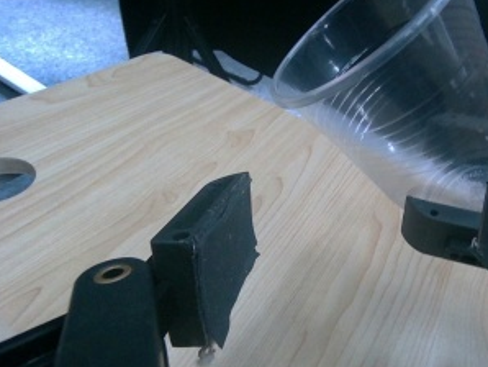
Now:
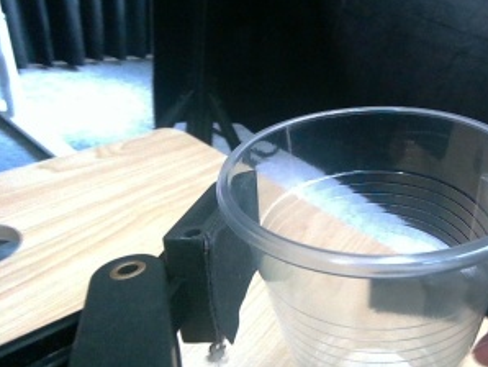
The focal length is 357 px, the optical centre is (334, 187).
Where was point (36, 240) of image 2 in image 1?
[51, 171]
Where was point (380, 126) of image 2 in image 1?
moved
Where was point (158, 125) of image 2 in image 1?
[132, 55]
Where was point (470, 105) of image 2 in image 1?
hidden
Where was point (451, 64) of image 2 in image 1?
out of view
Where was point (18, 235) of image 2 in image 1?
[31, 167]
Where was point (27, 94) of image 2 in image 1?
out of view
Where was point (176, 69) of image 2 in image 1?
out of view
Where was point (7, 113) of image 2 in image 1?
out of view
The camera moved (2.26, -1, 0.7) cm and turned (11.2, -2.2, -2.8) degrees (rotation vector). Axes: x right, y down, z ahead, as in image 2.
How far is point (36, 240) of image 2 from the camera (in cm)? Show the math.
Match in image 1: (51, 171)
Lens distortion: small
With the camera's turn undone = (51, 171) rotated by (-11.2, 2.2, 2.8) degrees = (70, 227)
Parallax in x = 70 − 36 = 34 px
Pixels from centre = 70 − 334 = -264 px
Depth = (focal length × move right − pixels from centre × move ahead) / parallax = (357 × 2.26 − (-264) × 0.7) / 34 = (806.82 − (-184.8)) / 34 = 991.62 / 34 = 29.2 cm
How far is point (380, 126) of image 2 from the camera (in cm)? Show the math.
Match in image 1: it moved, so can't triangulate
Estimated depth ≈ 13.1 cm
